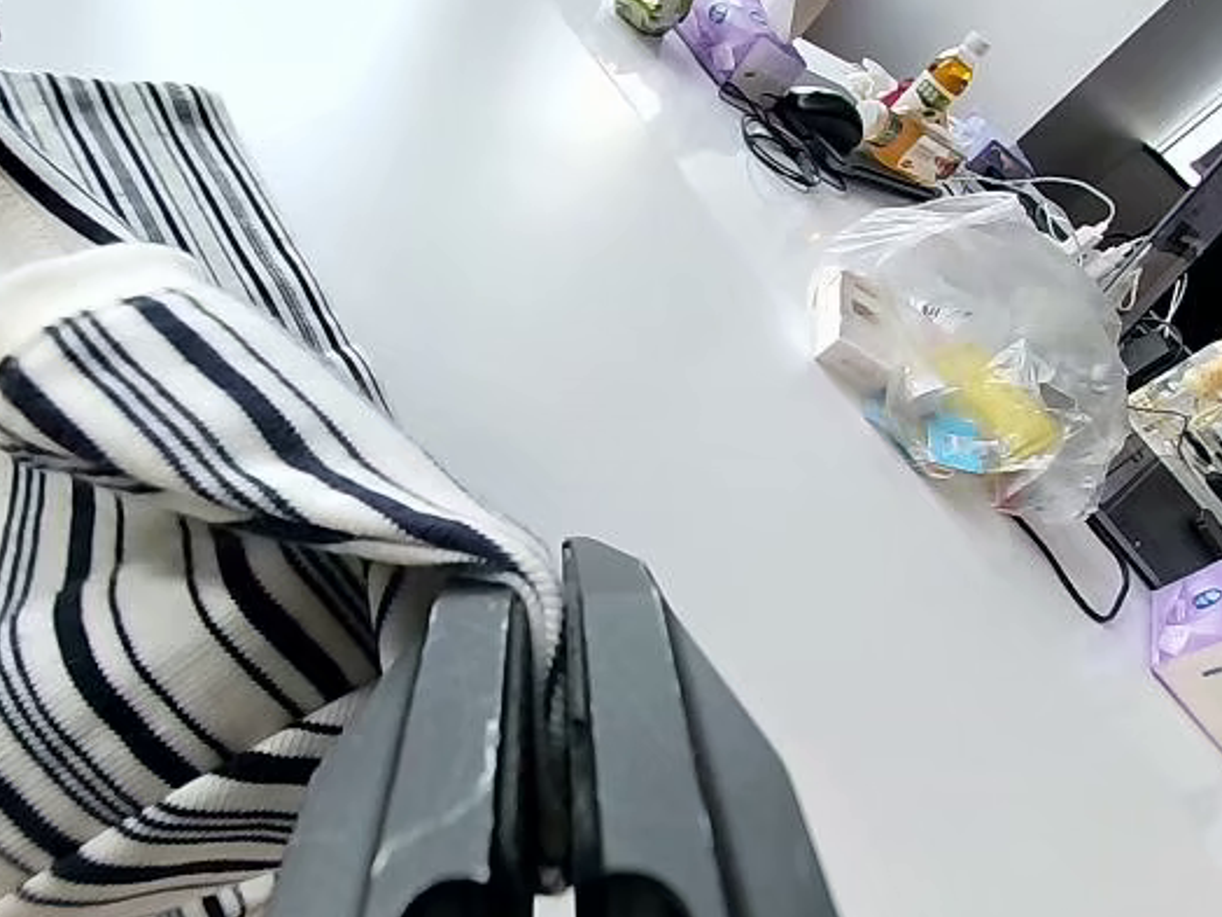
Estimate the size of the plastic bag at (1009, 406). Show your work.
True size ~ 23.9 cm
Edges: (939, 200), (1049, 522)
Size in the image = sqrt((1049 - 939)**2 + (522 - 200)**2) = 340 px
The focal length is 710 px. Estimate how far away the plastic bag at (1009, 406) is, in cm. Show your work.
Distance from the camera = focal length * true size / size in the image = 710 * 23.9 / 340 = 49.9 cm
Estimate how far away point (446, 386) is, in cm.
29.9
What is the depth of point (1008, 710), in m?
0.39
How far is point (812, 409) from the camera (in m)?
0.47
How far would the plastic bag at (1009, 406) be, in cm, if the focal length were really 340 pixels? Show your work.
Distance from the camera = focal length * true size / size in the image = 340 * 23.9 / 340 = 23.9 cm
